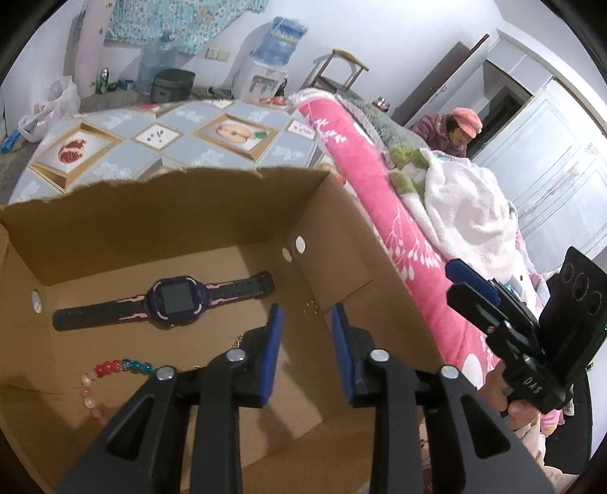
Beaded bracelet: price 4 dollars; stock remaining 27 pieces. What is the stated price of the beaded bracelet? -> 4 dollars
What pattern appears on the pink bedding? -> The pink bedding has a white pattern of leafy sprigs and round shapes.
distance from camera to pixel [432, 206]? No need to be exact. -> Roughly 44 cm.
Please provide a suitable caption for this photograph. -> A gripper is held over an open cardboard box containing a watch and a beaded bracelet.
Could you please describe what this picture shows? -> The picture shows an indoor room where black gripper jaws with blue tips reach over a cardboard box, with a table, a bed and a person in a hat in the background.
In terms of depth, which comes first from the camera: the open cardboard box at [213, 213] or the pink hat at [463, 122]? -> The open cardboard box.
